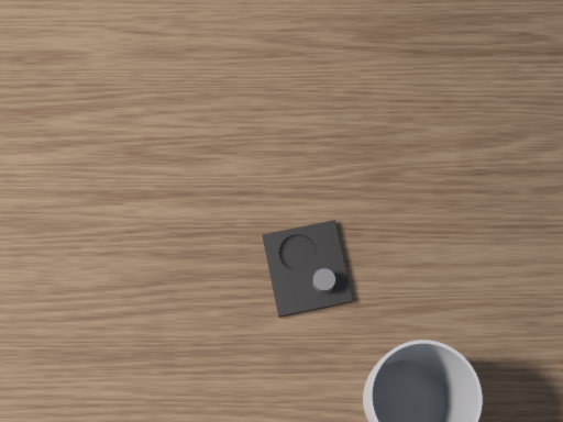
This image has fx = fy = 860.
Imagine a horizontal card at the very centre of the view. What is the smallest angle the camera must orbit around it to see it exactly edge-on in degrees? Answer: 76
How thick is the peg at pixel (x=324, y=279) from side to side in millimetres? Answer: 19
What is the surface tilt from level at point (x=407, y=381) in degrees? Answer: 0
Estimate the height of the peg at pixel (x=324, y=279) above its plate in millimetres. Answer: 19
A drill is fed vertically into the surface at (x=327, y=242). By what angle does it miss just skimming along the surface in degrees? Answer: 90
